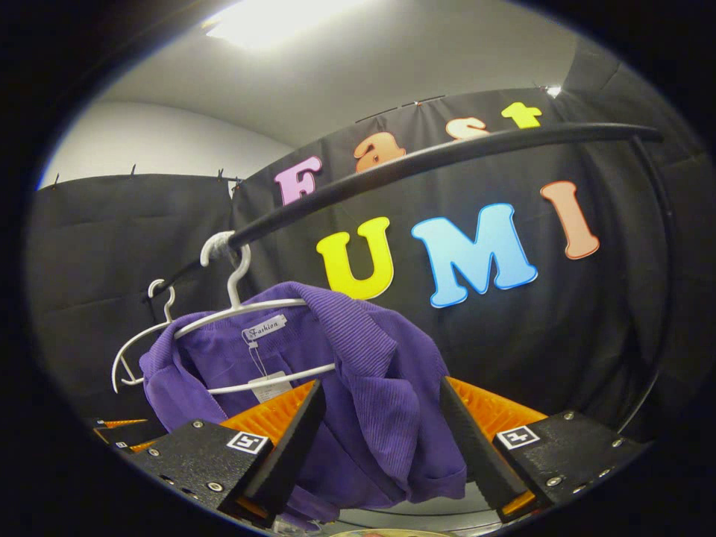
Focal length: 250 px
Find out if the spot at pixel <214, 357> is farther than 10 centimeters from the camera Yes
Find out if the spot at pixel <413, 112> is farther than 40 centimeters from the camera Yes
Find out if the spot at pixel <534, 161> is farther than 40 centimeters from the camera Yes
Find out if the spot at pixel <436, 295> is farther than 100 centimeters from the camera No
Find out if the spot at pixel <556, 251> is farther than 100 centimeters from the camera No
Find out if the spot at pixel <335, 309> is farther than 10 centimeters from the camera Yes
